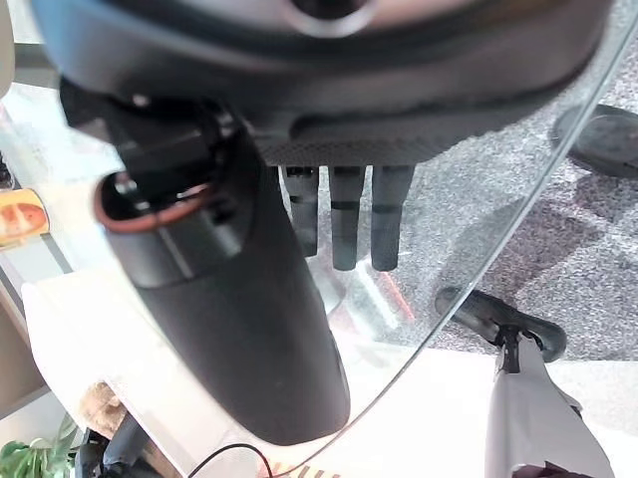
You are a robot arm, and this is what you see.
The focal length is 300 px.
Operator: Guess how far the point at [519, 237] is from the lens. (in cm) Format: JSON
Robot: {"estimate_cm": 48.7}
Operator: Is it more than 26cm from the camera to the point at [392, 238]? Format: JSON
Robot: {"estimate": false}
Operator: How far is the point at [198, 342] from me, looking through this camera? (in cm) Format: JSON
Robot: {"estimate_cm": 6.1}
Operator: Estimate depth: the point at [568, 410]. (in cm) Format: JSON
Robot: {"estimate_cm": 30.6}
Operator: Which is at a greater distance from the camera, the point at [35, 50] or the point at [567, 277]? Format: JSON
Robot: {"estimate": "point at [567, 277]"}
